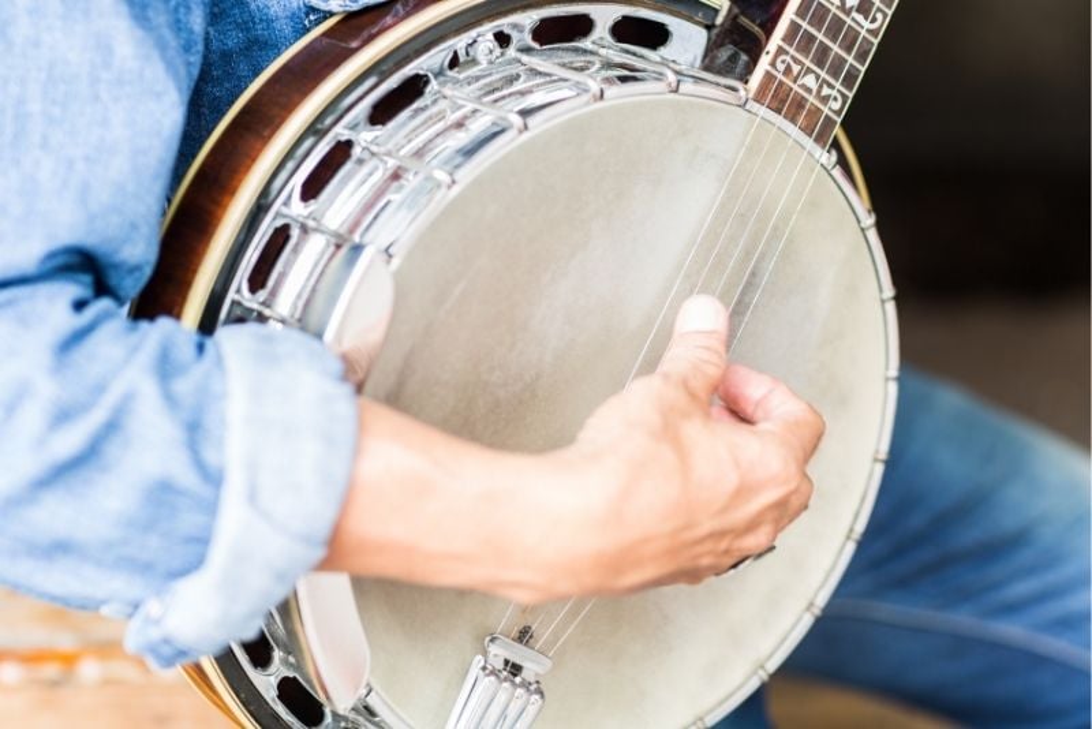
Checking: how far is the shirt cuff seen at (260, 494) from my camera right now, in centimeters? 77.3
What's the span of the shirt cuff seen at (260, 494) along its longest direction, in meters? 0.135
